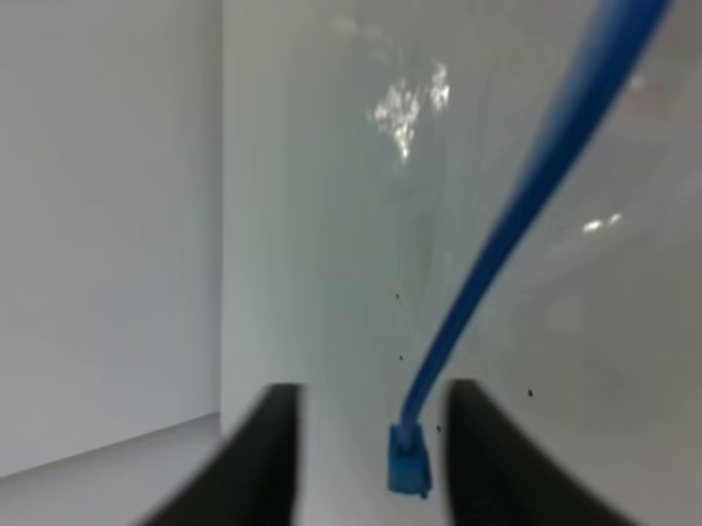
Work out how far the point at 664,283 is from the camera's viewpoint. I need it in mm.
147
Tell me the distance from the camera to the point at 684,315. I need it in mm.
145
Looking at this photo, what's the depth of the point at 677,259? I need it in mm.
143
Compare the point at 46,480 with the point at 276,396: which one is closer to the camera?
point at 276,396
the depth at the point at 189,504? I need it in mm.
83
From the camera, how far is the point at 11,484? I need it in mm.
608
How much distance lies between the point at 189,504 and the point at 276,396, point to point? I need it in mm.
33
